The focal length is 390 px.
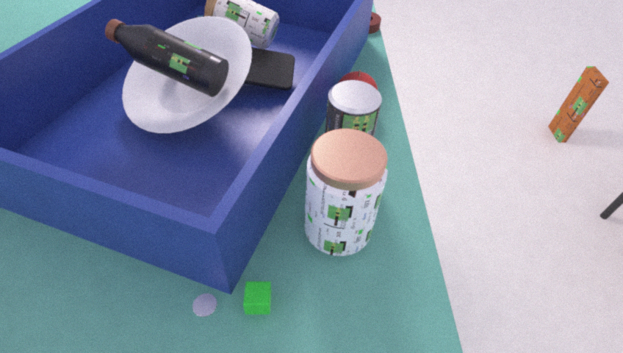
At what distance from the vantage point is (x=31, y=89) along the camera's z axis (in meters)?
0.550

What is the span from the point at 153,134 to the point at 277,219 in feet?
0.813

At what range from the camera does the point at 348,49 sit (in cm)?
65.4

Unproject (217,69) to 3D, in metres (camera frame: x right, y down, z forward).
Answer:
(-0.127, -0.144, 0.520)

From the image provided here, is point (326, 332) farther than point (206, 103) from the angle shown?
No

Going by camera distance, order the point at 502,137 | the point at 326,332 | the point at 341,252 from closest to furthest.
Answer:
the point at 326,332, the point at 341,252, the point at 502,137

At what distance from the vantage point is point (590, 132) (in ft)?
6.295

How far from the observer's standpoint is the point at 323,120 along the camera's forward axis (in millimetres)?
623

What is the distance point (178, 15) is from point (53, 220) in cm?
52.7

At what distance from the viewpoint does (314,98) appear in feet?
1.744

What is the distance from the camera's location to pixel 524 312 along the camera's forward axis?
128.5cm

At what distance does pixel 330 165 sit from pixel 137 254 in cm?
24.5

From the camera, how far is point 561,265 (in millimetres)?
1408

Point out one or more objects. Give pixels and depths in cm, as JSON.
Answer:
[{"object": "plate", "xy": [180, 101], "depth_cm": 58.3}, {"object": "jar", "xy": [344, 190], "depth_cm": 37.4}, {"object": "cube", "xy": [257, 298], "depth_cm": 39.7}, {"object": "bottle", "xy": [171, 56], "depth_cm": 51.6}]

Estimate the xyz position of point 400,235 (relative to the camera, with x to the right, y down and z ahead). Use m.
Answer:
(0.112, 0.074, 0.485)

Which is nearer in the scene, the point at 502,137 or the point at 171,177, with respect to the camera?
the point at 171,177

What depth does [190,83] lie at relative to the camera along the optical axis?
52.7 centimetres

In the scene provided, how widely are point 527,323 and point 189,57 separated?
4.289 ft
